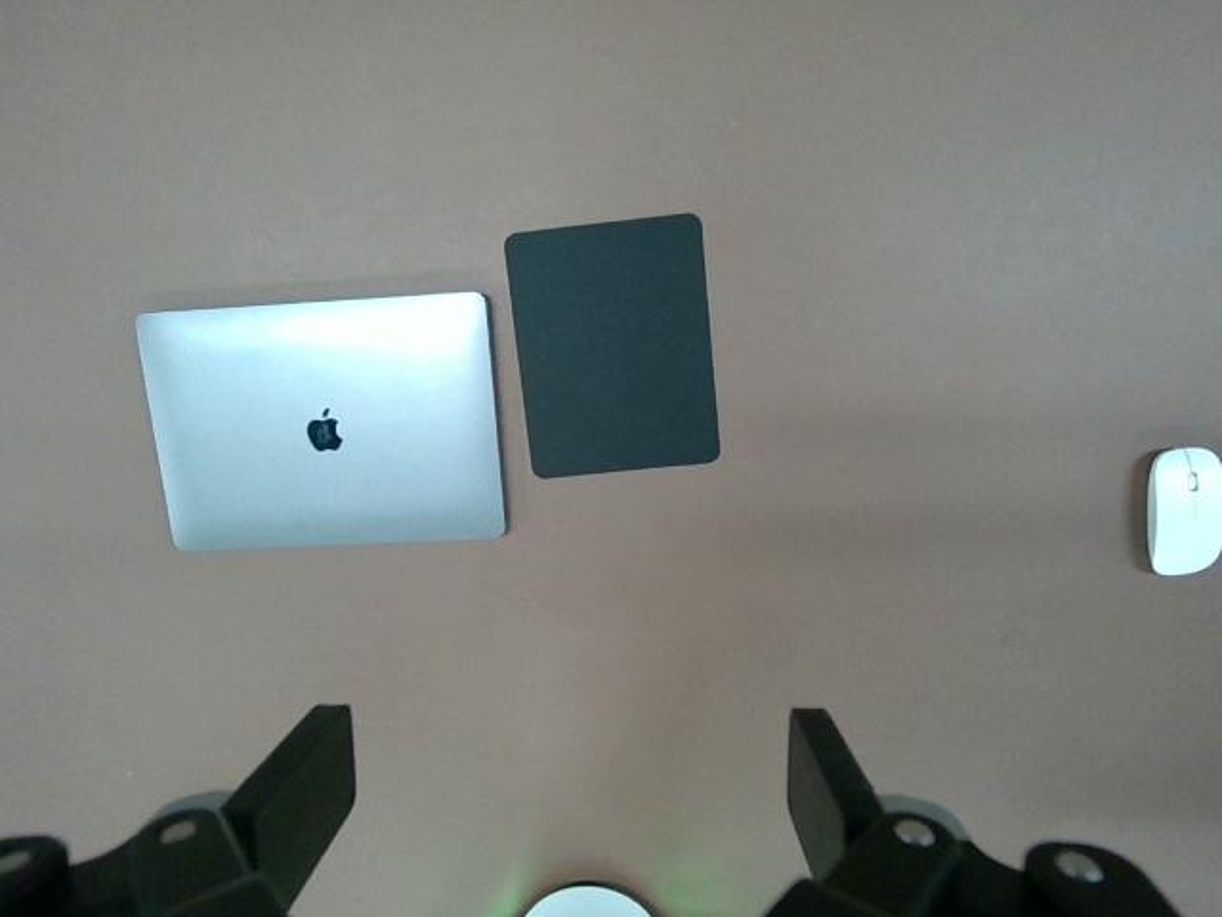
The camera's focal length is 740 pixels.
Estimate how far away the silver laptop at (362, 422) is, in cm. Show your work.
Physical span ≈ 30.3 cm
Endpoints: (155, 435), (494, 414)
Span in pixels = √((494 − 155)² + (435 − 414)²) = 340 px
Distance from the camera = focal length × physical span ÷ span in pixels = 740 × 30.3 ÷ 340 = 65.9 cm
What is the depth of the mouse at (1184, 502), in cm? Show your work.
Physical span ≈ 11.1 cm
Endpoints: (1184, 447), (1184, 574)
Span in pixels = 574 − 447 = 127 px
Distance from the camera = focal length × physical span ÷ span in pixels = 740 × 11.1 ÷ 127 = 64.7 cm
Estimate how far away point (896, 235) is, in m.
0.605
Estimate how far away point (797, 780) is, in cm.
14.2
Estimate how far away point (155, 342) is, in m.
0.630
